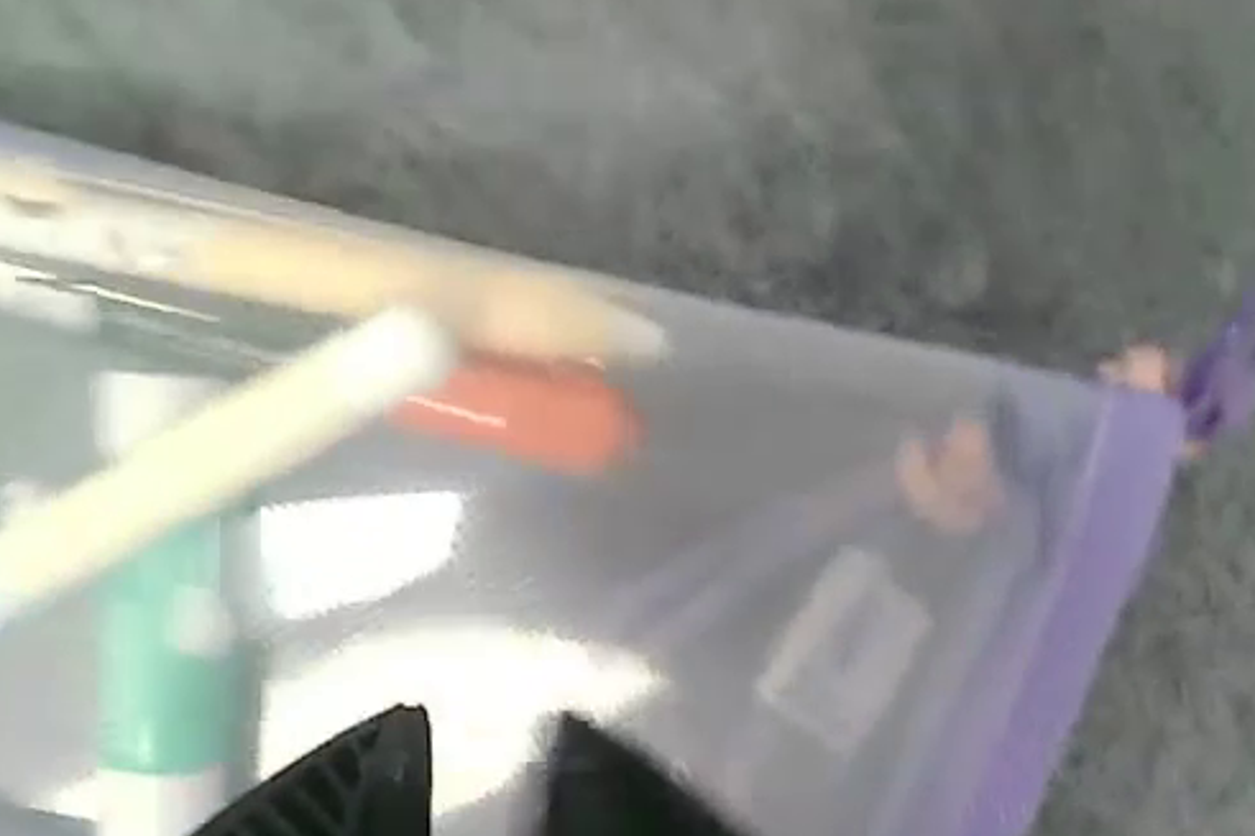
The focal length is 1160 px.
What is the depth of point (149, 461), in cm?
19.2
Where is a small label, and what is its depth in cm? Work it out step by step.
Pixel: (844, 653)
Endpoints: (799, 724), (894, 582)
Span in the image = sqrt((894 - 799)^2 + (724 - 582)^2) = 171 px
True span: about 2.9 cm
Distance = focal length * true span / span in the image = 1160 * 2.9 / 171 = 19.7 cm
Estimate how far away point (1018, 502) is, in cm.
19.4
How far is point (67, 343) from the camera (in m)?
0.198
